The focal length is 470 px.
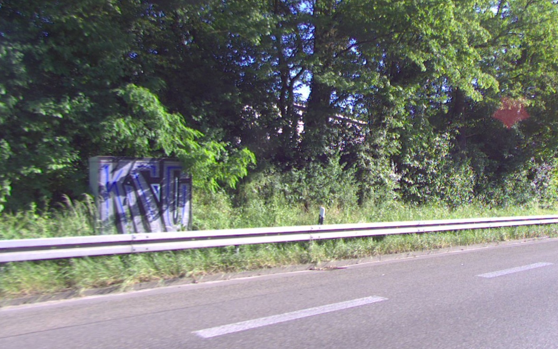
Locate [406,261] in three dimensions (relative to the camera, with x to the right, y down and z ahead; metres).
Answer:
(2.94, 1.91, 10.62)

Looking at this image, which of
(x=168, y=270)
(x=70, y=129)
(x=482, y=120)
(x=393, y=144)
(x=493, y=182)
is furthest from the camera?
(x=482, y=120)

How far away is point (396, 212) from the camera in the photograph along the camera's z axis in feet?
56.6

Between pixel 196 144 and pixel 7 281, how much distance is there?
17.5 ft

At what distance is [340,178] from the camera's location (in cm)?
1562

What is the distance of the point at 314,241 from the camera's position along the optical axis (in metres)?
10.6

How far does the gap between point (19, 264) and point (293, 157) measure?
33.5 ft

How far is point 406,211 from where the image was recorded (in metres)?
16.0

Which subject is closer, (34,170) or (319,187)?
(34,170)

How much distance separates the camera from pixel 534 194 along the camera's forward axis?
24.0 m

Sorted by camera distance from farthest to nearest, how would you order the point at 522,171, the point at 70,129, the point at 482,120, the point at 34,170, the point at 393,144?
the point at 482,120
the point at 522,171
the point at 393,144
the point at 70,129
the point at 34,170

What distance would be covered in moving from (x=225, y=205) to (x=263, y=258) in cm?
394

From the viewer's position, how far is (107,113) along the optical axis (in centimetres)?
1142

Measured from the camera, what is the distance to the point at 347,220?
13.3 metres

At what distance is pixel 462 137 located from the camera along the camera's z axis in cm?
2167

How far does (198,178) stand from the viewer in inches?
451

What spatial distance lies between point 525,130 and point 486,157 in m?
2.10

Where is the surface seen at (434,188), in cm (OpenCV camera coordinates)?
(641, 55, 1914)

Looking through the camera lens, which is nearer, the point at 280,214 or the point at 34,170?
the point at 34,170

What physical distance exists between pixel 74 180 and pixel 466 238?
10.9m

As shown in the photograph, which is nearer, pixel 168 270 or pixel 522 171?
pixel 168 270

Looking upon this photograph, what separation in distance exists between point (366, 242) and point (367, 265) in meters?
1.55

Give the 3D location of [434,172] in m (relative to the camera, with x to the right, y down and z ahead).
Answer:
(6.58, -0.10, 19.71)
